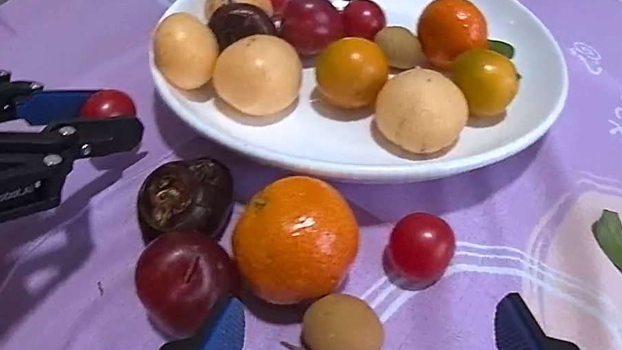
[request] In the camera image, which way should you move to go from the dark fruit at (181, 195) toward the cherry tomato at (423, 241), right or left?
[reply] right
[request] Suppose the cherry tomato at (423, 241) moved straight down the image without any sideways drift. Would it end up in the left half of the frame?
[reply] no
